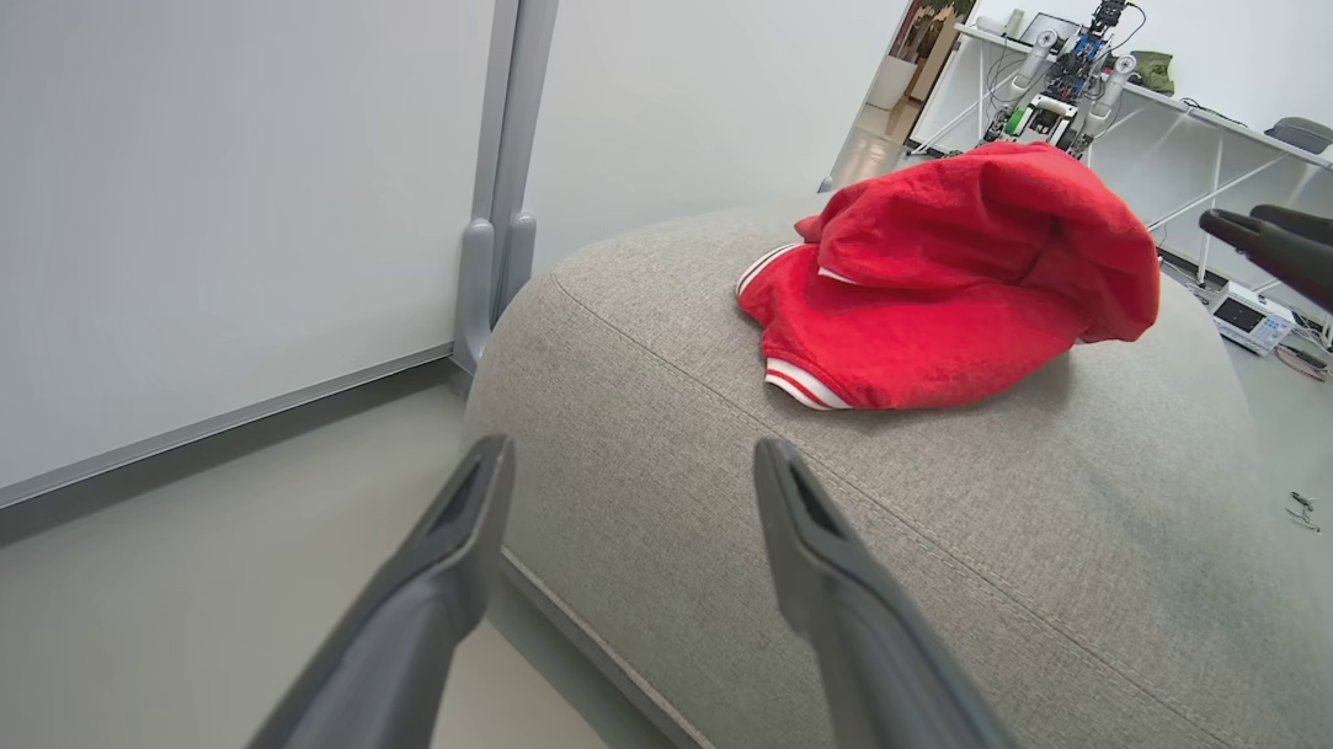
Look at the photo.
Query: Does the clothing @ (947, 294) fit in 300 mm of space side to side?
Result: Yes
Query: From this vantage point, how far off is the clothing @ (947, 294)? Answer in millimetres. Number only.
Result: 333
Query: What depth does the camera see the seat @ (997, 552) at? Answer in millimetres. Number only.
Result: 294
